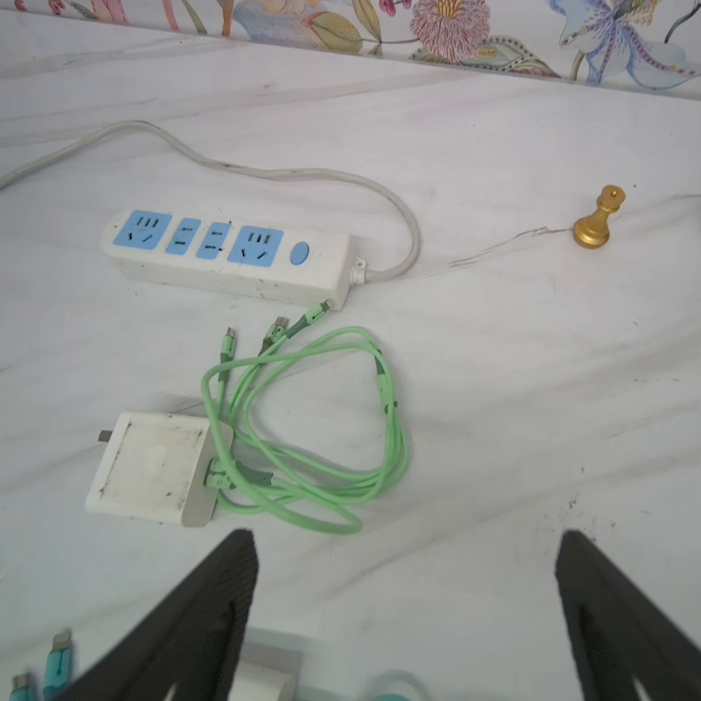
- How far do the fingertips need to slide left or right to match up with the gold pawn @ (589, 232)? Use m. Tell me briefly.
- For the gold pawn @ (589, 232): 0.150 m to the right.
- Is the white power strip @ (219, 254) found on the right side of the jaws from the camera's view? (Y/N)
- N.
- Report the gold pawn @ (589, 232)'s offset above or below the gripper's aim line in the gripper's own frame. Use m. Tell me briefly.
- Target offset 0.014 m up.
